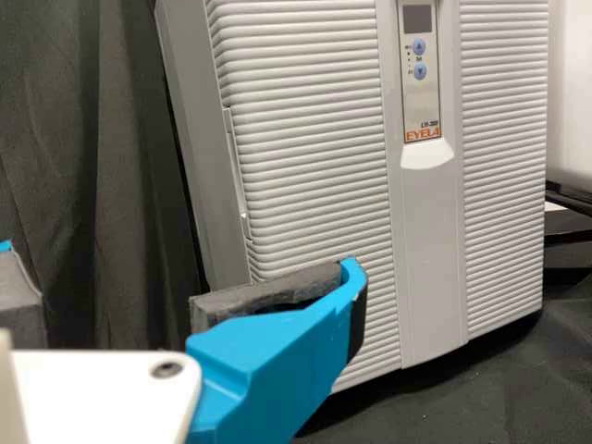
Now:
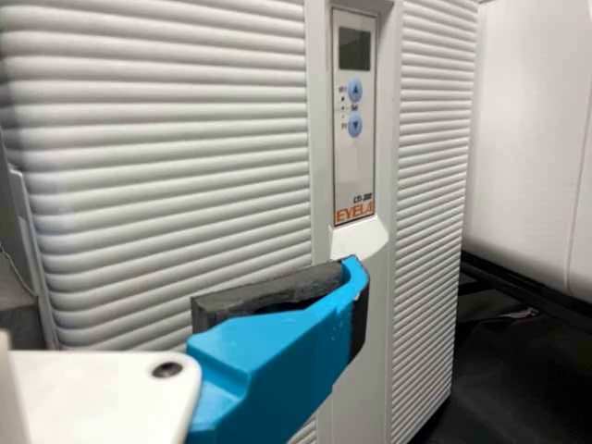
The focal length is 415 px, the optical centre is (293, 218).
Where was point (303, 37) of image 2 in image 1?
[375, 17]
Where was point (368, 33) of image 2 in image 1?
[429, 5]
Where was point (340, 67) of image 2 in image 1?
[405, 32]
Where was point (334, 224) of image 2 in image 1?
[404, 141]
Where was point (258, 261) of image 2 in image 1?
[346, 161]
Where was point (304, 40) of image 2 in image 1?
[375, 18]
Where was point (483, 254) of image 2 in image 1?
[576, 184]
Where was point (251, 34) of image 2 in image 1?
[338, 21]
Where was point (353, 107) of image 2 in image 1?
[418, 58]
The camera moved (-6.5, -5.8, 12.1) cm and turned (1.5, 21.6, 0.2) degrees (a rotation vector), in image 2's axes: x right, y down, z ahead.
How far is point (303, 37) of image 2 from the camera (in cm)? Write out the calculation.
Match in image 1: (375, 17)
Lens distortion: small
Without the rotation = (375, 17) rotated by (-1.5, -21.6, -0.2) degrees = (216, 31)
Disparity in x = 216 - 303 = -87 px
Pixels from centre = 216 - 293 = -77 px
Depth = (focal length * move right - pixels from centre * move ahead) / disparity = (415 * (-6.5) - (-77) * 12.1) / (-87) = (-2697.5 - (-931.7)) / (-87) = -1765.8 / (-87) = 20.3 cm
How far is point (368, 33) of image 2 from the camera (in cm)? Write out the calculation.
Match in image 1: (429, 5)
Lens distortion: small
Without the rotation = (429, 5) rotated by (-1.5, -21.6, -0.2) degrees = (267, 28)
Disparity in x = 267 - 368 = -101 px
Pixels from centre = 267 - 293 = -26 px
Depth = (focal length * move right - pixels from centre * move ahead) / disparity = (415 * (-6.5) - (-26) * 12.1) / (-101) = (-2697.5 - (-314.6)) / (-101) = -2382.9 / (-101) = 23.6 cm
